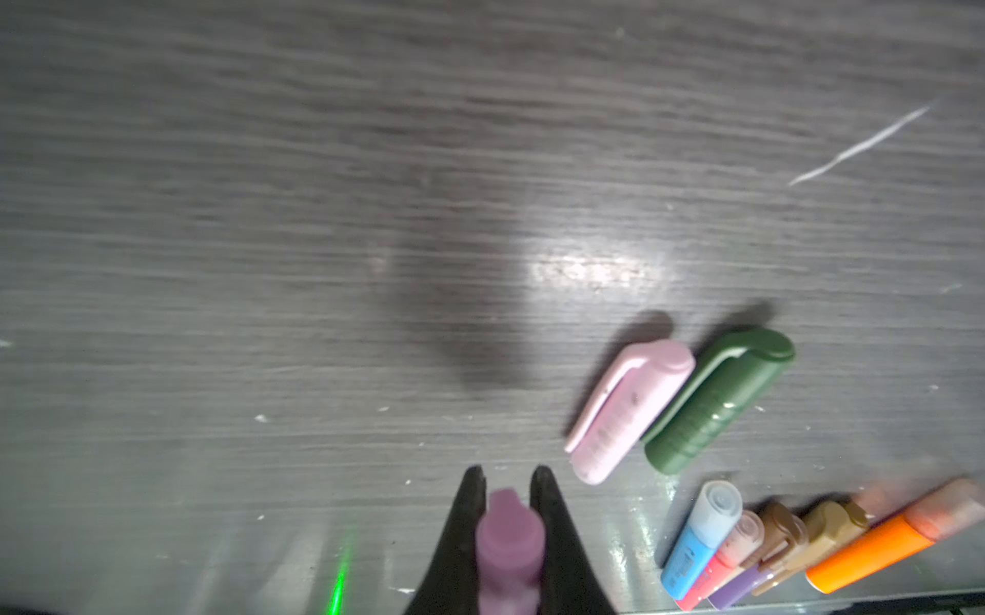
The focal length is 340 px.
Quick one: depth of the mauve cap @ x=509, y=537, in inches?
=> Approx. 2.5 inches.
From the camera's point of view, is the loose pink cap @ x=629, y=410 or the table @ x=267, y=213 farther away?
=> The loose pink cap.
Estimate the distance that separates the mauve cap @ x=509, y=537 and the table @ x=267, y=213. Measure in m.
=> Approx. 0.074 meters.
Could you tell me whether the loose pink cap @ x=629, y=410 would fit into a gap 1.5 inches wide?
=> Yes.
